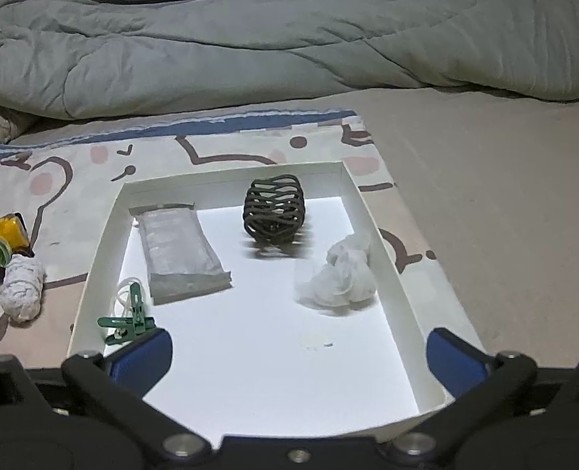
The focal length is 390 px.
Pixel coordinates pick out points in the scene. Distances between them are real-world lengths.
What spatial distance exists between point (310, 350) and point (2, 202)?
507 millimetres

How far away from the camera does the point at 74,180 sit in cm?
50.5

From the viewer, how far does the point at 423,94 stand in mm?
749

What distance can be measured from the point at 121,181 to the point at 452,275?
437mm

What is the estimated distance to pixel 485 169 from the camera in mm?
544

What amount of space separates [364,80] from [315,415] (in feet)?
2.171

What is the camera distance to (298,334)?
33.6cm

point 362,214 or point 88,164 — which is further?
point 88,164

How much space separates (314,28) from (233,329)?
0.612m

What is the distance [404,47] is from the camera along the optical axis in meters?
0.714

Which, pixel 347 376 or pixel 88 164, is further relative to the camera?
pixel 88 164

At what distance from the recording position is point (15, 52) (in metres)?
0.610

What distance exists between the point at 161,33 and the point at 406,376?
75.8cm

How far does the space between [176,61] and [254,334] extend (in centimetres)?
57.6

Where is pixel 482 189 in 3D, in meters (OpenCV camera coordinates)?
(0.271, -0.065, 0.507)

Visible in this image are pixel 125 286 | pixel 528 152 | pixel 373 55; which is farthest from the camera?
pixel 373 55

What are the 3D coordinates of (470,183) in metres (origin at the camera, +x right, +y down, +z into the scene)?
(0.258, -0.074, 0.519)

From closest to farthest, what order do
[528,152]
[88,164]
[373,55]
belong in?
[88,164], [528,152], [373,55]

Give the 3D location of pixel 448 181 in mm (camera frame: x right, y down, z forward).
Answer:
(222, -75, 520)

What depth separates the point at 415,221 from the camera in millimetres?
432

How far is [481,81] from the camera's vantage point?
2.486 ft

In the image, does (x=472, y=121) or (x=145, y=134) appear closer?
(x=145, y=134)

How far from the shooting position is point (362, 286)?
0.344 metres
